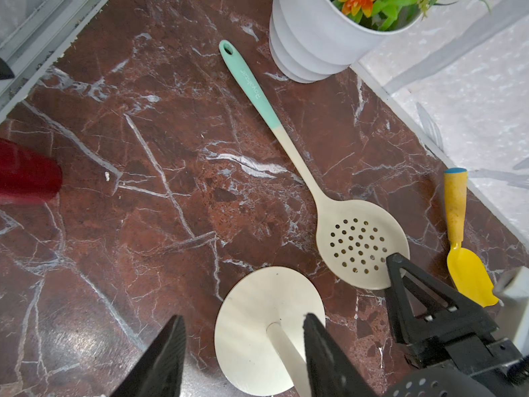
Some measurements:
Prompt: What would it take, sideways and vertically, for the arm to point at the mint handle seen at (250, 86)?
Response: 0.5 centimeters to the right; 8.0 centimeters up

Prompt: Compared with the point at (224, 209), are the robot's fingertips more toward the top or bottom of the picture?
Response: Bottom

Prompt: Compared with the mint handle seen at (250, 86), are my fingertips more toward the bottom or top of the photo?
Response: Bottom

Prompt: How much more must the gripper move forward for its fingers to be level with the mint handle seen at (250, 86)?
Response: About 22.7 centimeters

